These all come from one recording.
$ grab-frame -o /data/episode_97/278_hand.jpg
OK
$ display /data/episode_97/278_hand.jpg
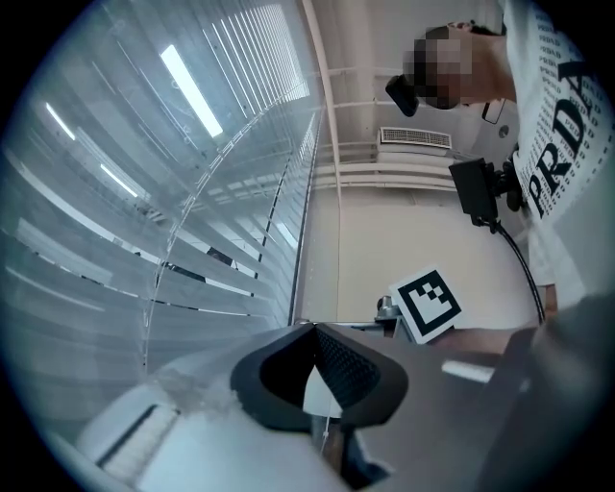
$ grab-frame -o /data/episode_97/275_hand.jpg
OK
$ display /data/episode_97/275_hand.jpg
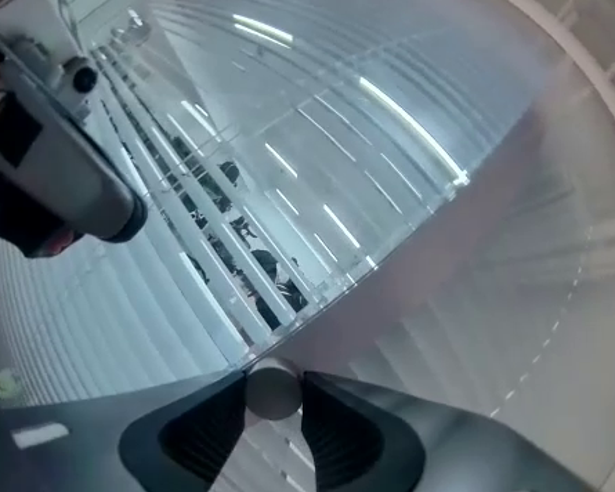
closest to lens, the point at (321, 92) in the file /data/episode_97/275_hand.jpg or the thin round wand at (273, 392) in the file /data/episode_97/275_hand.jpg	The thin round wand at (273, 392) in the file /data/episode_97/275_hand.jpg
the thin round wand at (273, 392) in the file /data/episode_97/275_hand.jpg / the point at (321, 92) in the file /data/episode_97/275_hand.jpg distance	25cm
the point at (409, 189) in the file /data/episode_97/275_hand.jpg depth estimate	17cm
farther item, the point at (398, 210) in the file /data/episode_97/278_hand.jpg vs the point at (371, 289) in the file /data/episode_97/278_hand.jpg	The point at (398, 210) in the file /data/episode_97/278_hand.jpg
